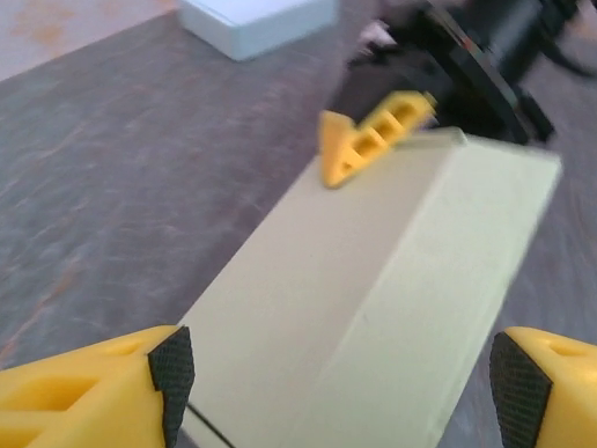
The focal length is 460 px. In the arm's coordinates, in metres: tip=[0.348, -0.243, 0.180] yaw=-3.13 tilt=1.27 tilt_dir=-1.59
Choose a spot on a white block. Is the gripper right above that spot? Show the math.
White block: pixel (338, 333)
Spot straight below the gripper: (328, 438)
Offset right in the image ~ 0.003 m
Offset up in the image ~ 0.032 m
Image right, in the arm's axes = (cos(yaw), sin(yaw)) = (cos(-3.13), sin(-3.13)) = (-1.000, -0.012)
Image up, in the arm's axes = (-sin(yaw), cos(yaw)) = (0.012, -1.000)
Move = offset right * image right + offset up * image up = 0.003 * (-1.000, -0.012) + 0.032 * (0.012, -1.000) = (-0.003, -0.032) m
Goal = tip + move = (0.348, -0.243) + (-0.003, -0.032) = (0.345, -0.275) m
Distance to move = sqrt((-0.003)**2 + (-0.032)**2) = 0.032 m
Lined up (within 0.02 m)? 0.032 >= 0.02, so no
